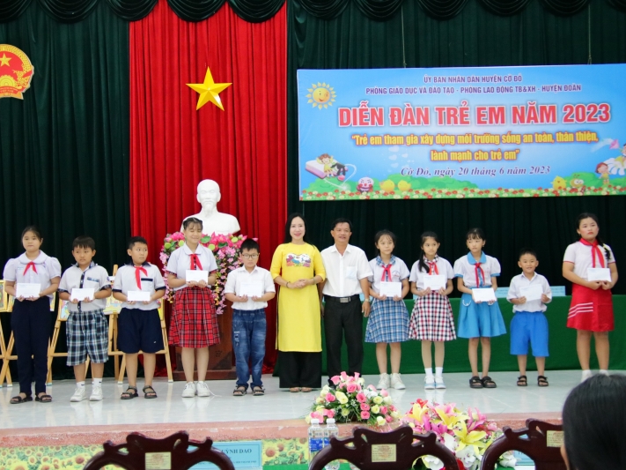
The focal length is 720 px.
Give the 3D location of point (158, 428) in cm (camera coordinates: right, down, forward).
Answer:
(-83, 104, 385)

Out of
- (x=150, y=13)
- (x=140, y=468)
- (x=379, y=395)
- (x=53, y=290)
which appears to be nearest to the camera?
(x=140, y=468)

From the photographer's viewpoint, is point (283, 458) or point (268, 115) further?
point (268, 115)

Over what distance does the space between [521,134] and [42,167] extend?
460 cm

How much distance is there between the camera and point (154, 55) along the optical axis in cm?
690

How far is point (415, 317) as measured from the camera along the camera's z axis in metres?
5.77

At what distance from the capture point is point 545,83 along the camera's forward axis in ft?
23.0

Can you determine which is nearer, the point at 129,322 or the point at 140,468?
the point at 140,468

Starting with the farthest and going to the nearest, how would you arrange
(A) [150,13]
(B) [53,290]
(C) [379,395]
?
(A) [150,13]
(B) [53,290]
(C) [379,395]

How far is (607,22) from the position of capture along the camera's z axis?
7151 millimetres

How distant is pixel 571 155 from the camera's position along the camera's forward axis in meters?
6.97

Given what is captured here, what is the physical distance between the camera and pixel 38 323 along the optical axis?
535 centimetres

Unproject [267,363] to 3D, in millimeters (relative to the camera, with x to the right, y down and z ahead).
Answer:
(-436, 1222, 6830)

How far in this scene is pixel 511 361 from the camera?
6542 mm

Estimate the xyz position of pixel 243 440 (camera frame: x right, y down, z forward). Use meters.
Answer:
(-0.34, 1.01, 3.55)

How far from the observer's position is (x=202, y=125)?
6.91m

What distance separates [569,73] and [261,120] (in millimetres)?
3025

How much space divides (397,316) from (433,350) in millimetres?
973

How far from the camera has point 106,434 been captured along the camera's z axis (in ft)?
11.8

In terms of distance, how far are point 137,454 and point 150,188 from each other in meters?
5.24

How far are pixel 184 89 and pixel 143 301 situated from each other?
2.46 meters

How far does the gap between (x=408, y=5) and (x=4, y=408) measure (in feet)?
16.7
